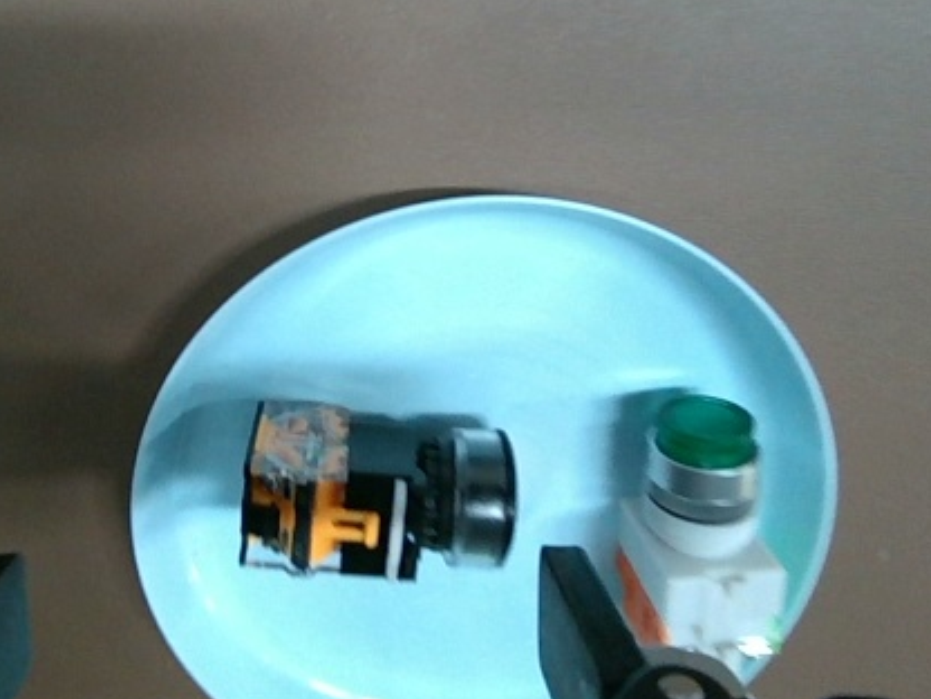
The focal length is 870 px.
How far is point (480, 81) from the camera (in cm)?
21.0
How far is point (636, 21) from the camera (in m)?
0.21
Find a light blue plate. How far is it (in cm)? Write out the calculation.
Pixel: (547, 319)
Edge pixels: (164, 634), (777, 319)
Apparent span = √((777 − 164)² + (634 − 319)²) = 689 px
Actual span ≈ 18.3 cm
Depth = focal length × actual span / apparent span = 870 × 18.3 / 689 = 23.1 cm
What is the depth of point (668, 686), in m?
0.10
